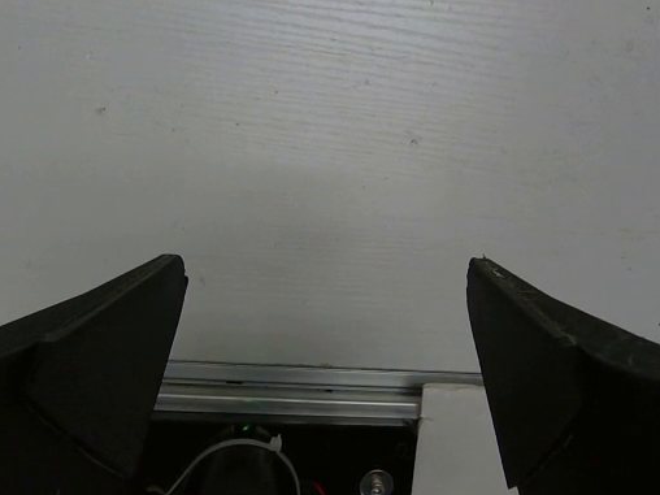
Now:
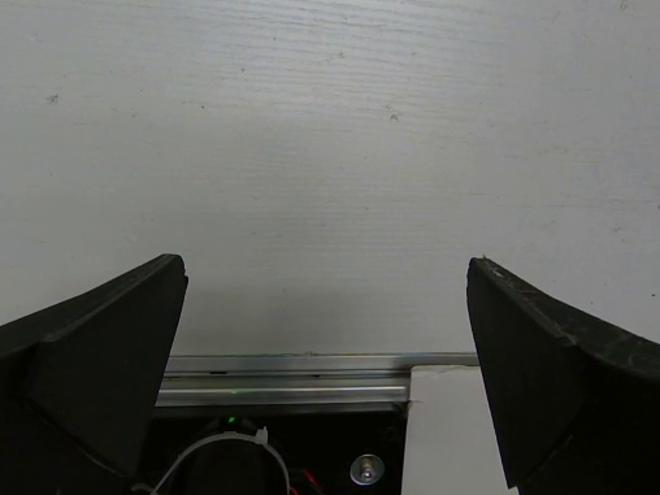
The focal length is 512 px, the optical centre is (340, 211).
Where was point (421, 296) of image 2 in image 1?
[434, 314]
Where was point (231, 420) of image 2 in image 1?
[246, 428]
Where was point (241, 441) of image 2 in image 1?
[254, 446]
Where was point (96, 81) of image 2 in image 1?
[141, 96]
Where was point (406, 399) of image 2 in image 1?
[417, 416]
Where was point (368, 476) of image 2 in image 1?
[377, 492]
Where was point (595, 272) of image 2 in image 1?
[603, 298]
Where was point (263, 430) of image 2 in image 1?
[277, 438]
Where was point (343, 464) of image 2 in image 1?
[353, 479]
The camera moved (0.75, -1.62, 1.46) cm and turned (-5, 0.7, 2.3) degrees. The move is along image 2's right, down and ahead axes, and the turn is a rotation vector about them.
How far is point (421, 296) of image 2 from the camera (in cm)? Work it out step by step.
Same point in image 1: (434, 314)
Lens distortion: small
With the camera's turn undone = (434, 314) rotated by (5, -0.7, -2.3) degrees = (429, 264)
Shift in y = 264 - 296 = -32 px
Pixels from centre = 264 - 211 = 53 px
Depth = (focal length * move down - pixels from centre * move ahead) / shift = (512 * (-1.62) - 53 * 1.46) / (-32) = (-829.44 - 77.38) / (-32) = -906.82 / (-32) = 28.3 cm
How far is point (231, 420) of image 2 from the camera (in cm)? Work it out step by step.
Same point in image 1: (246, 428)
Lens distortion: small
With the camera's turn undone = (246, 428) rotated by (5, -0.7, -2.3) degrees = (250, 381)
Shift in y = 381 - 420 = -39 px
Pixels from centre = 381 - 211 = 170 px
Depth = (focal length * move down - pixels from centre * move ahead) / shift = (512 * (-1.62) - 170 * 1.46) / (-39) = (-829.44 - 248.2) / (-39) = -1077.64 / (-39) = 27.6 cm
